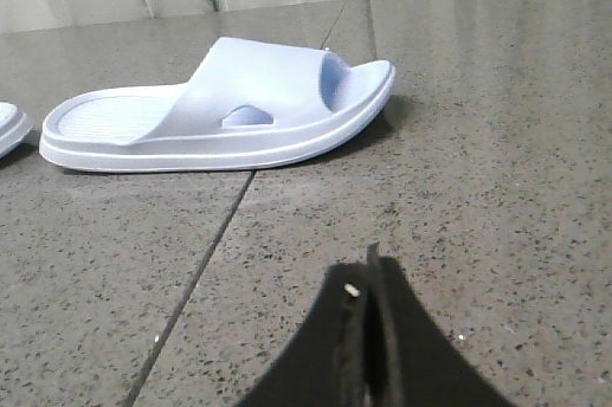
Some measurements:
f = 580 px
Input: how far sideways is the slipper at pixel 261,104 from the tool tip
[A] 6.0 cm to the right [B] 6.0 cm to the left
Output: [B] 6.0 cm to the left
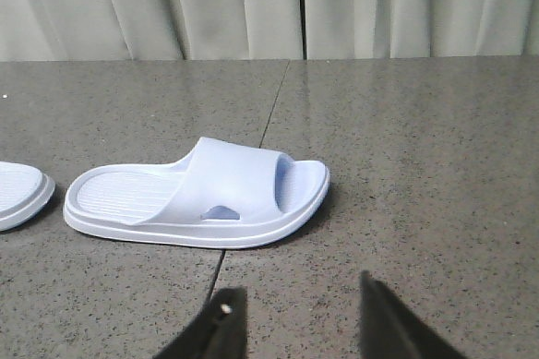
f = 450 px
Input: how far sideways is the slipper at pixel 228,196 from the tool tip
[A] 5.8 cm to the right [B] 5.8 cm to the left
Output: [B] 5.8 cm to the left
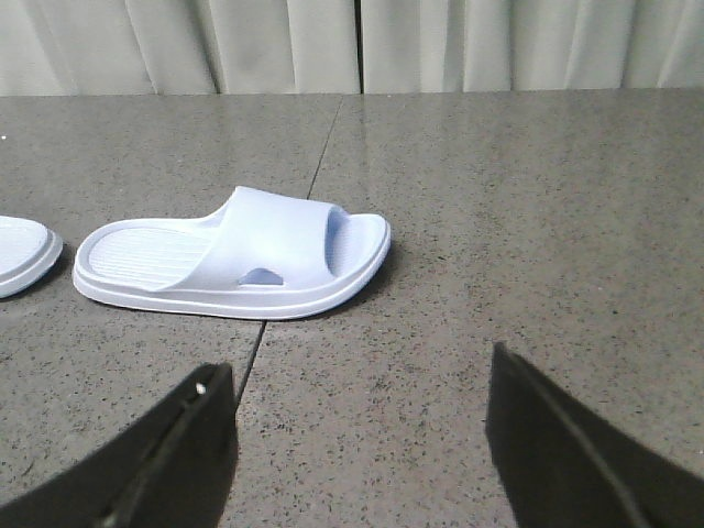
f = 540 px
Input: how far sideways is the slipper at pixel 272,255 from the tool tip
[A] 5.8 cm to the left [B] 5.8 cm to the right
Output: [A] 5.8 cm to the left
